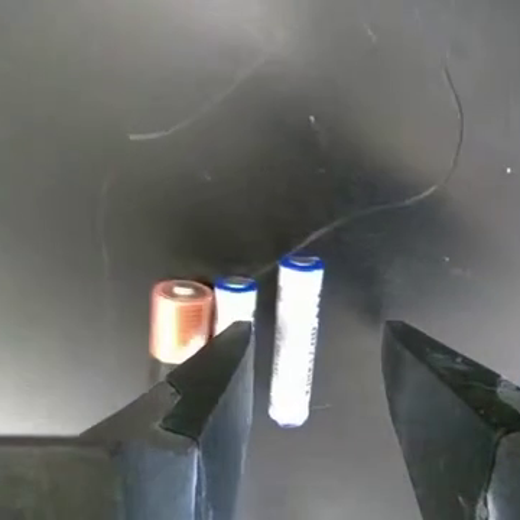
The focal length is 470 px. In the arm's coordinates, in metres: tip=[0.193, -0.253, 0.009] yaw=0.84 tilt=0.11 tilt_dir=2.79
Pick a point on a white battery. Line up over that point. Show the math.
White battery: at (293, 343)
Spot straight below the gripper: (314, 336)
Gap right in the image ≈ -0.005 m
Gap up in the image ≈ -0.002 m
Image right, in the arm's axes = (cos(yaw), sin(yaw)) = (cos(0.84), sin(0.84)) = (0.667, 0.745)
Image up, in the arm's axes = (-sin(yaw), cos(yaw)) = (-0.745, 0.667)
Move = gap right * image right + gap up * image up = -0.005 * (0.667, 0.745) + (-0.002) * (-0.745, 0.667) = (-0.002, -0.005) m
Goal = tip + move = (0.193, -0.253) + (-0.002, -0.005) = (0.191, -0.258) m
Length of the move = sqrt((-0.002)^2 + (-0.005)^2) = 0.005 m
Lined up before the move (within 0.02 m)? 0.005 < 0.02, so yes
